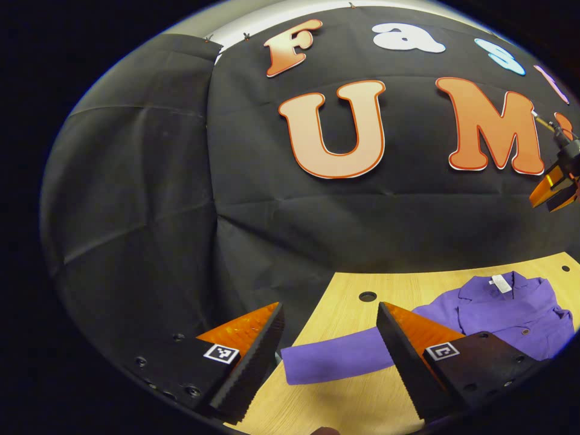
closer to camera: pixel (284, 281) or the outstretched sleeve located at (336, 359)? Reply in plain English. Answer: Should be the outstretched sleeve located at (336, 359).
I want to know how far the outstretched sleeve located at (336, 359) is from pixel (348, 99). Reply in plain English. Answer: Roughly 74.0 cm in a straight line.
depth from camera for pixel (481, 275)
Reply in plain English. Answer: I'd say 37.8 cm.
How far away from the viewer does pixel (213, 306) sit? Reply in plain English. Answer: It's roughly 65.3 cm from the lens.
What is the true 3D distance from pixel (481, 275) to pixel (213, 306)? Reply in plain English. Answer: About 100.9 cm, straight-line.
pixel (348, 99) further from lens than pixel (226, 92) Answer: No
